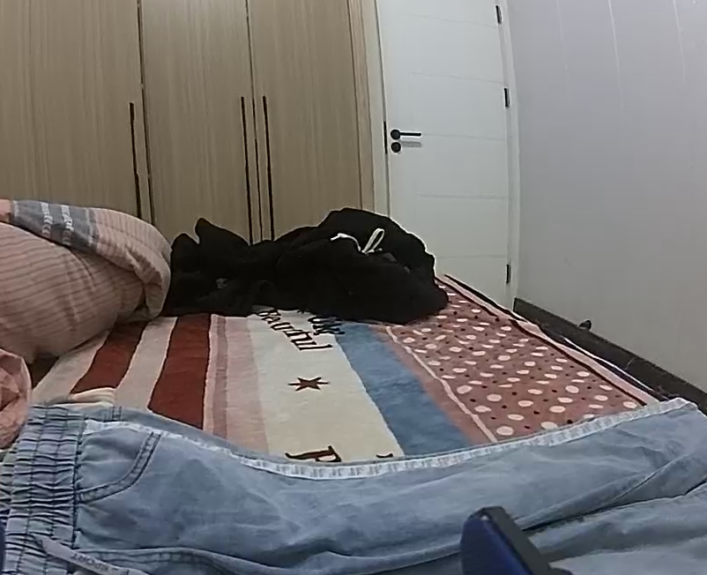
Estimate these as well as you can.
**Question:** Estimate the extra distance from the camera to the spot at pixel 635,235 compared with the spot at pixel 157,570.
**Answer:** Around 1.82 m deeper.

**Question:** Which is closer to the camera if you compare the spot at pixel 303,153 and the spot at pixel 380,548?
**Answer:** Should be the spot at pixel 380,548.

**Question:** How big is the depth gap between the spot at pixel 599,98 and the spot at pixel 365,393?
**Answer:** 1.53 m, approximately.

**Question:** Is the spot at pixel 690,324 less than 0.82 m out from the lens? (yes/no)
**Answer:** no

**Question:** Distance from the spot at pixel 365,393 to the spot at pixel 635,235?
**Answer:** They're about 1.92 m apart.

